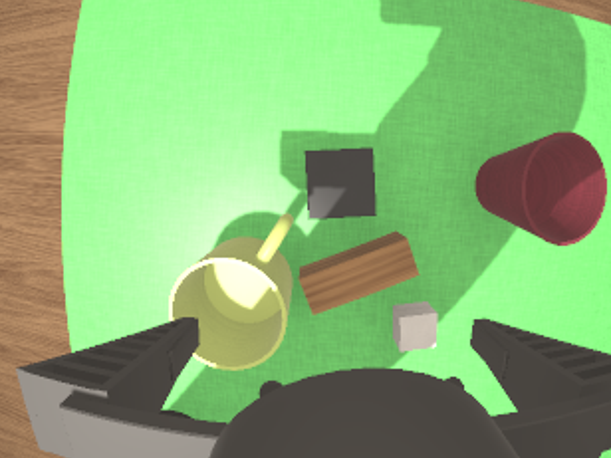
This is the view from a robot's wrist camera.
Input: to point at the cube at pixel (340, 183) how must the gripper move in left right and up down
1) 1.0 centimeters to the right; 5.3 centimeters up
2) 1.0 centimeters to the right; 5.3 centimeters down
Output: 1
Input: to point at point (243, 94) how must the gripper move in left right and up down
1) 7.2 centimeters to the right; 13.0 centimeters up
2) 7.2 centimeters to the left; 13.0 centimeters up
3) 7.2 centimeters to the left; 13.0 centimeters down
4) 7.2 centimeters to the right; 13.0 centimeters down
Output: 2
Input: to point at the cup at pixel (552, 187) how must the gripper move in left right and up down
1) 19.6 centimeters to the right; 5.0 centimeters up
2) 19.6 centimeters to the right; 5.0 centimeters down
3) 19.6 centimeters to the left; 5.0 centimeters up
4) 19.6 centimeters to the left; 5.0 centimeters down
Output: 1
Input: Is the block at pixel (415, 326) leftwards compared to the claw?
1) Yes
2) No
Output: 2
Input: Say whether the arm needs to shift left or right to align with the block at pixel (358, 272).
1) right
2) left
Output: 1
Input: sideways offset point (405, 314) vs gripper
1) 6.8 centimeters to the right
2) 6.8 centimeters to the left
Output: 1
